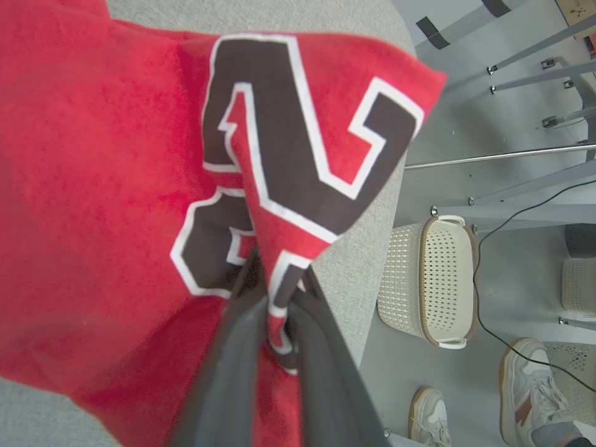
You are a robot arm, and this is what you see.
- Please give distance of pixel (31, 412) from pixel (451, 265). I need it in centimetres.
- Around 86.6 centimetres.
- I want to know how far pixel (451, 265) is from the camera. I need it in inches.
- About 32.5 inches.
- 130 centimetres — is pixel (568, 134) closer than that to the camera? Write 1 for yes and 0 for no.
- 0
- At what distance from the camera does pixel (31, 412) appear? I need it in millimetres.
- I'd say 135 millimetres.
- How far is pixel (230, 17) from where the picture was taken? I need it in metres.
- It's roughly 0.196 metres from the lens.
